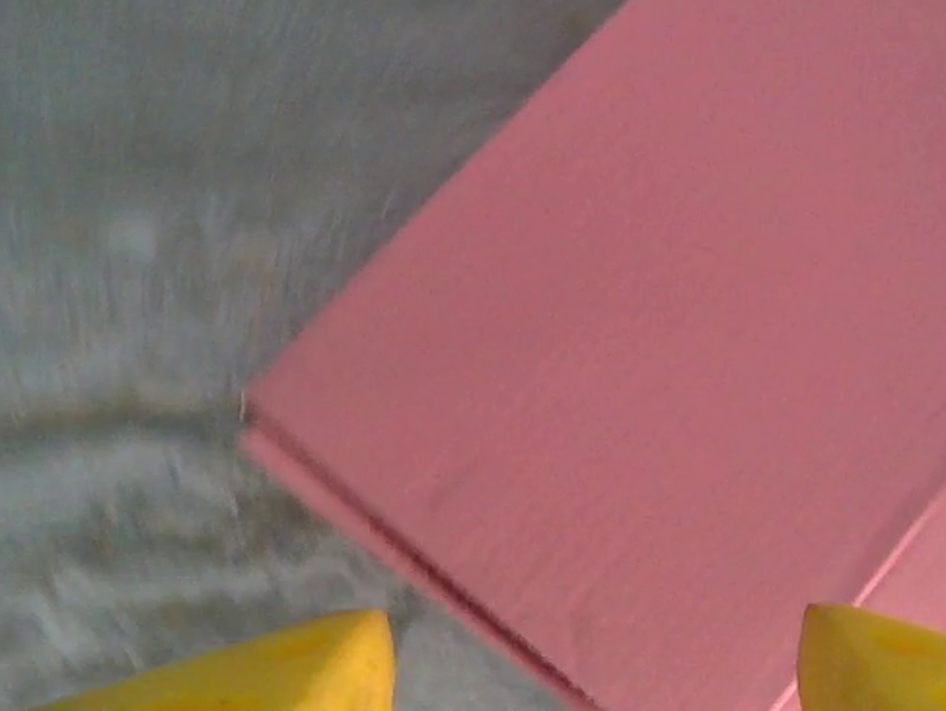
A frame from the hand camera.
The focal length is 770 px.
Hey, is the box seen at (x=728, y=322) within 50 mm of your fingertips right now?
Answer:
No.
